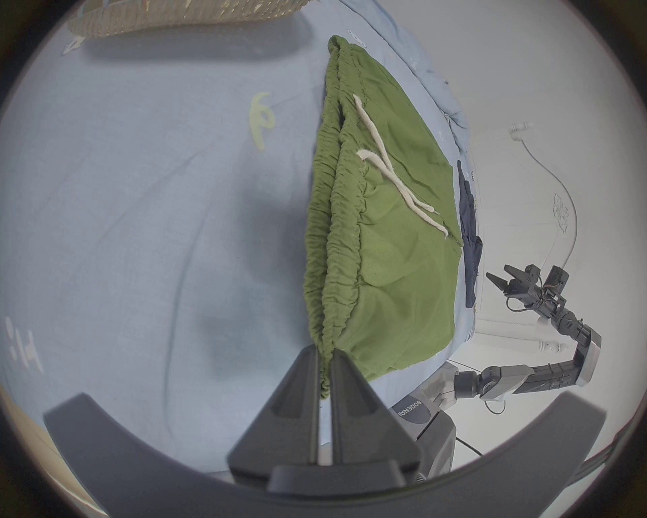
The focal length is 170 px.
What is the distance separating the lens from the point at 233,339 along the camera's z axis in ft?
0.30

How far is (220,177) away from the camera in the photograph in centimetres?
8.8

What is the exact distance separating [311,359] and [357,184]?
112mm

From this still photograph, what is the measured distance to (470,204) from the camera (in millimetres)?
613

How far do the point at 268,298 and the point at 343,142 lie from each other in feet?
0.41

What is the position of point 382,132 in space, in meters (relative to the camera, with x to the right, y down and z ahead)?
(0.058, -0.126, 0.145)

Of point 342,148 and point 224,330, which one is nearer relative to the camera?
point 224,330

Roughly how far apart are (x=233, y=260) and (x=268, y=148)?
79 mm

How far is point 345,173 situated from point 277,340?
0.401ft

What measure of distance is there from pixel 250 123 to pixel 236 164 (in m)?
0.04

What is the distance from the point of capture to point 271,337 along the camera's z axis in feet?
0.35

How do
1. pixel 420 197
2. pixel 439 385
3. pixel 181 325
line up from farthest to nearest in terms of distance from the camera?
pixel 439 385 > pixel 420 197 > pixel 181 325

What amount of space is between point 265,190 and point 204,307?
0.261 feet

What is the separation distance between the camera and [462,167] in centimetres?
67.7

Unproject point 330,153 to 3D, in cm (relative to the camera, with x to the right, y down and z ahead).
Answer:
(0.5, -8.0, 12.0)

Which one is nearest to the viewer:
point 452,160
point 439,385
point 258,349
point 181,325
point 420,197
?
point 181,325

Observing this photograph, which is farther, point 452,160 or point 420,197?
point 452,160

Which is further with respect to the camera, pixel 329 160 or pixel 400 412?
pixel 400 412

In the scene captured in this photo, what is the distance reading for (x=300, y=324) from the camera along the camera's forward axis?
0.12 meters

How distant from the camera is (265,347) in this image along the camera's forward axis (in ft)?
0.34

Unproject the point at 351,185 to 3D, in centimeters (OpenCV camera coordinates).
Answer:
(1.8, -5.0, 11.3)

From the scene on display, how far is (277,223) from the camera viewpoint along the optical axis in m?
0.11

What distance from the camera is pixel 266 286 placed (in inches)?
4.18
